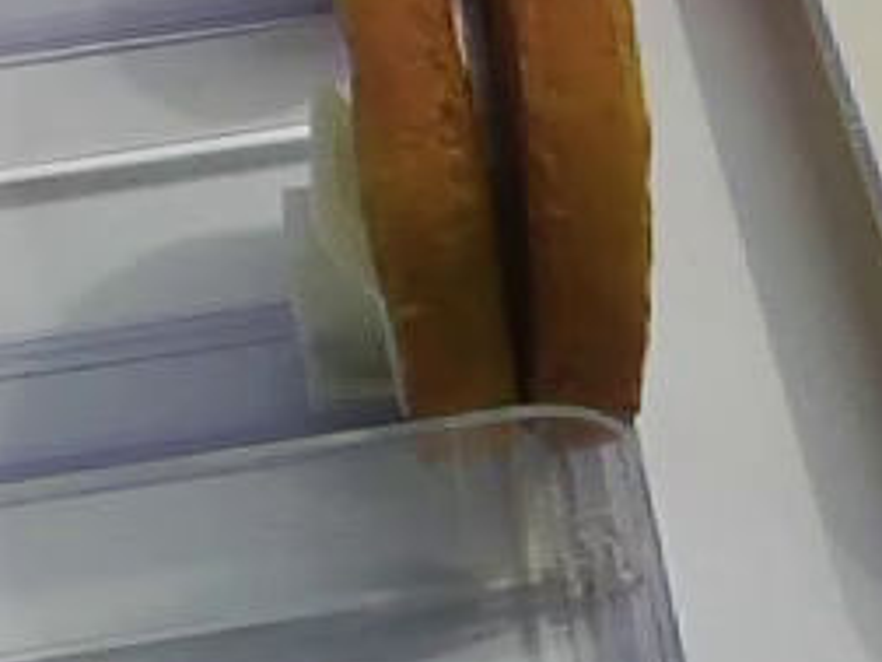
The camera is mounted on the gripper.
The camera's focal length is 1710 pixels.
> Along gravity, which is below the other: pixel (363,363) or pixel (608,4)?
pixel (363,363)
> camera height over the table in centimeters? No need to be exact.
roughly 28 cm
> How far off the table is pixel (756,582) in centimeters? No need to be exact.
roughly 0 cm
